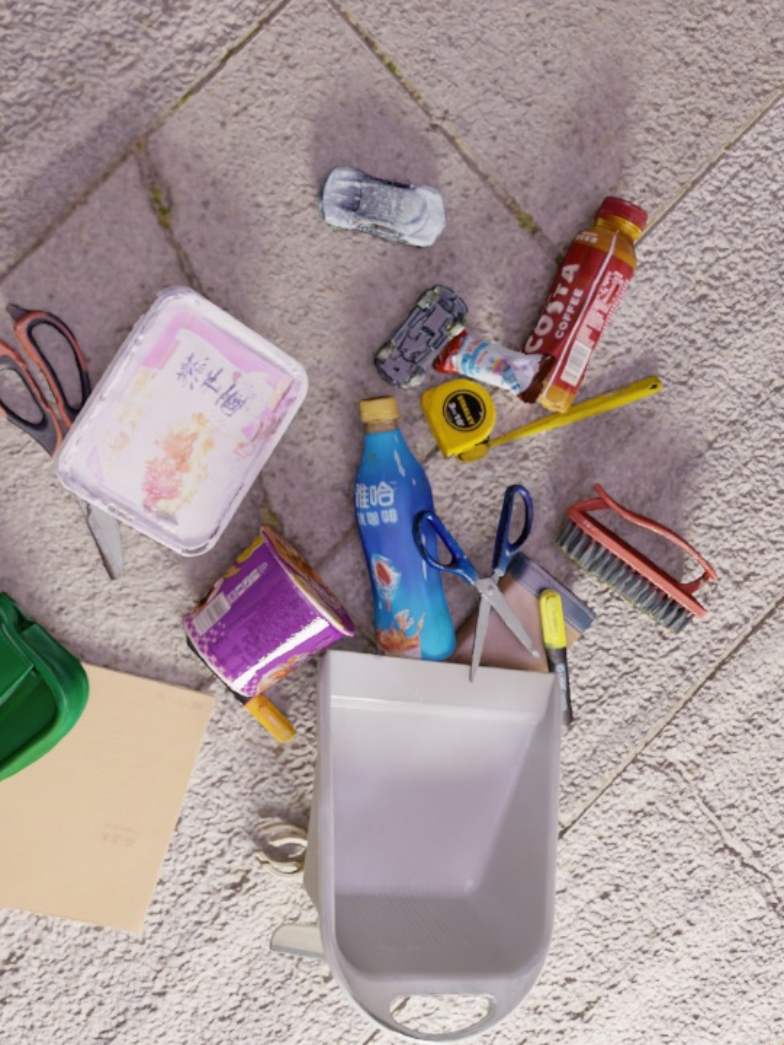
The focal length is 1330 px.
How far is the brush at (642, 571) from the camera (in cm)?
113.3
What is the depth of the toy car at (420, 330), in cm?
107.0
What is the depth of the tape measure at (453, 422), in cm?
109.0
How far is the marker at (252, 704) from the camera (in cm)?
108.8
